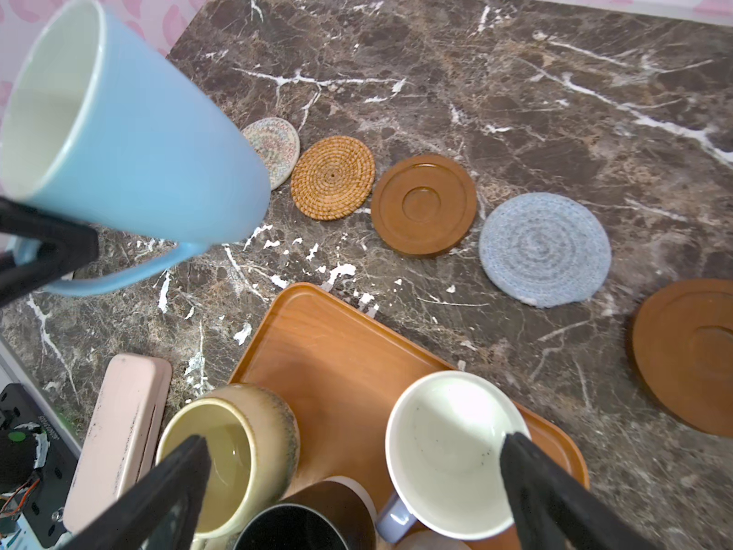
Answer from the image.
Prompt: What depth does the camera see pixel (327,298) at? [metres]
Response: 0.326

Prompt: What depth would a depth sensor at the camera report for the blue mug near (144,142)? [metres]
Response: 0.121

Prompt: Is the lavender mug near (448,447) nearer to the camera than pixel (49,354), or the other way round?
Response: lavender mug near (448,447)

